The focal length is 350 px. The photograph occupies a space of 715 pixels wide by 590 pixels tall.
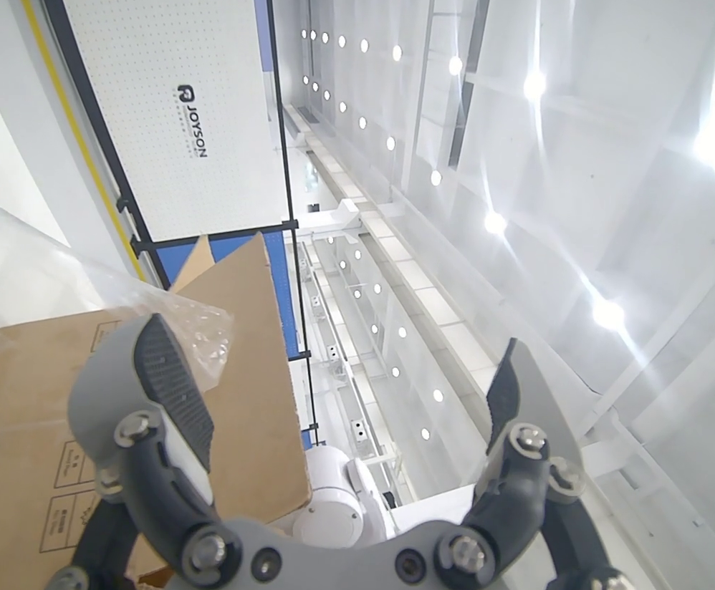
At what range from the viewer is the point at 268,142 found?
7.249 ft

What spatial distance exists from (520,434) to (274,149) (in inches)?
96.15

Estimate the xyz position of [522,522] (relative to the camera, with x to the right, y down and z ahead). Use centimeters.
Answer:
(3.3, 4.5, 6.5)

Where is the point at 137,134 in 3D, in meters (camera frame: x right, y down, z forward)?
(-1.281, -0.936, 1.950)

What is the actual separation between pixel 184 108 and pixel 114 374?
2.36 m

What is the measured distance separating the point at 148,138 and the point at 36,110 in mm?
611

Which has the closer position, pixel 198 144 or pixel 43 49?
pixel 43 49

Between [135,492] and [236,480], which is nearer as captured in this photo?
[135,492]

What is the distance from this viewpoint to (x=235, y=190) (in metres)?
2.32

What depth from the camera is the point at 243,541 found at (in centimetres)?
6.1

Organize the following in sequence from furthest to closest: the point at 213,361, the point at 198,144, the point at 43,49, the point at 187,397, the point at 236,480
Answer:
the point at 198,144 > the point at 43,49 > the point at 213,361 > the point at 236,480 > the point at 187,397

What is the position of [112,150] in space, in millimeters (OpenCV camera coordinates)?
(-1443, -855, 1951)

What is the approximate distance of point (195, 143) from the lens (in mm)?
2075

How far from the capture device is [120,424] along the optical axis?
0.07m

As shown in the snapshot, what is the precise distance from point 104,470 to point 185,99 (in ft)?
7.76

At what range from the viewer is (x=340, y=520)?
321 mm

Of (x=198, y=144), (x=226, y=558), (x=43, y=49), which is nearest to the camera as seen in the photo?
(x=226, y=558)

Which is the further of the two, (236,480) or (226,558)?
(236,480)

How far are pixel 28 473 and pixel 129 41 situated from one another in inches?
89.75

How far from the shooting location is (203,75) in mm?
1895

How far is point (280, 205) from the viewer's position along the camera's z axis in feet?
8.13

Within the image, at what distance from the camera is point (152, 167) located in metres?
2.07

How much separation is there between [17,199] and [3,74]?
1.53 metres
